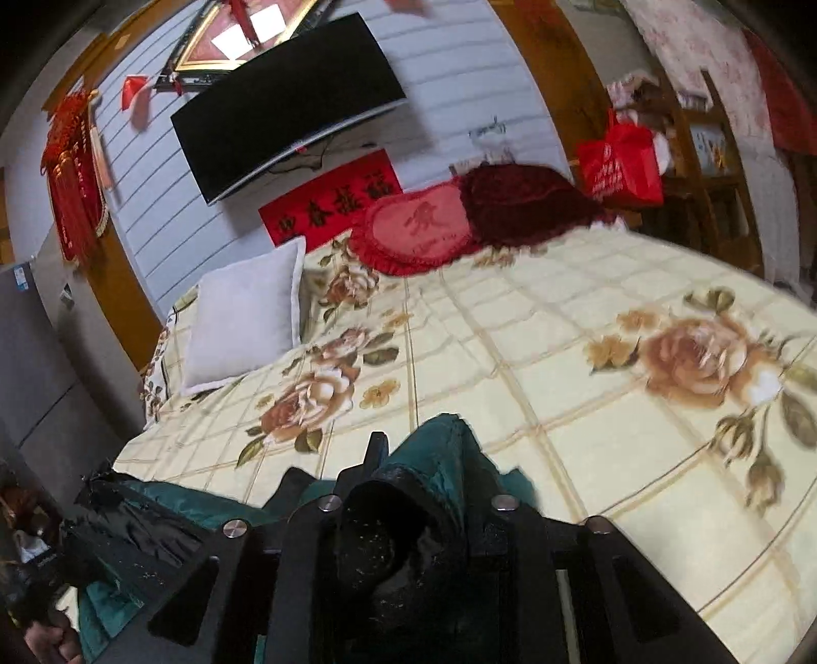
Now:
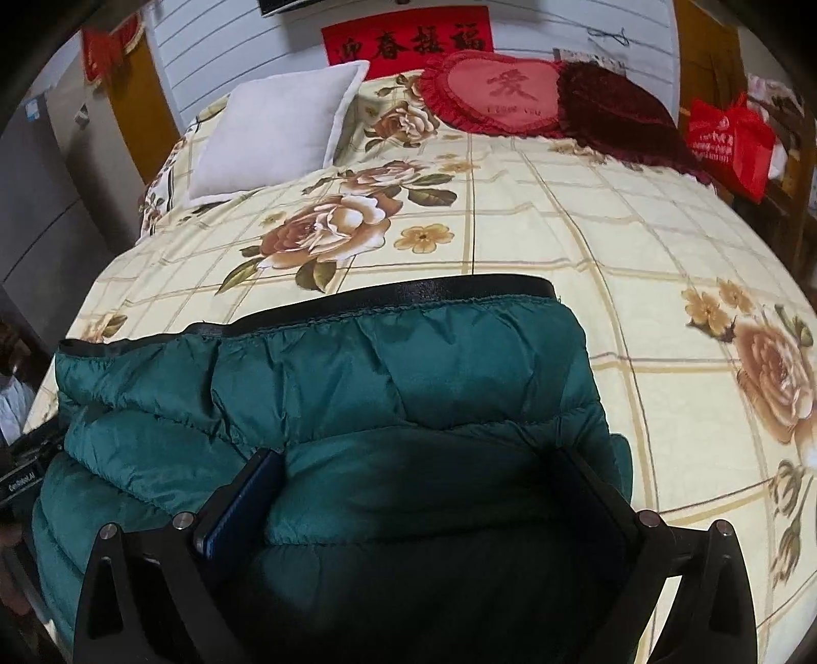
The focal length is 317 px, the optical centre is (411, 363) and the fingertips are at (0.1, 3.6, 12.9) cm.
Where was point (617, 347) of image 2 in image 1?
[526, 421]
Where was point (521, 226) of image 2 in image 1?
[447, 358]
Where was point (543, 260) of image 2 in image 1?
[466, 380]
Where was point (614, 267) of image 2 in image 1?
[522, 360]
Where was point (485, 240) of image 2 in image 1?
[423, 380]
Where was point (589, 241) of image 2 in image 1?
[499, 348]
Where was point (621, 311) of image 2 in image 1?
[529, 392]
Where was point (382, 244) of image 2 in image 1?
[351, 407]
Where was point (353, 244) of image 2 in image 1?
[330, 412]
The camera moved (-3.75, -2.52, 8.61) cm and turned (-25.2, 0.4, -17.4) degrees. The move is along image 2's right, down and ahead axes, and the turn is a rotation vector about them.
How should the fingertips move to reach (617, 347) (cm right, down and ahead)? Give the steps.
Match in image 1: (526, 421)
Lens distortion: too large to triangulate
Depth by eye ≈ 17.5 cm
Right of the camera ≈ 13.5 cm
Down from the camera ≈ -1.1 cm
From the fingertips = (right, down, depth) - fingertips = (13.5, -1.1, 17.5) - (0.1, 3.6, 12.9) = (13.4, -4.7, 4.6) cm
Would closing now pinch that exact spot? no
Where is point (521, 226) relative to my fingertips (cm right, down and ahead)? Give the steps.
Match in image 1: (447, 358)
Lens distortion: too large to triangulate
Depth by eye ≈ 27.1 cm
Right of the camera ≈ 10.6 cm
Down from the camera ≈ -13.2 cm
From the fingertips = (right, down, depth) - fingertips = (10.6, -13.2, 27.1) - (0.1, 3.6, 12.9) = (10.5, -16.8, 14.2) cm
Would closing now pinch that exact spot? no
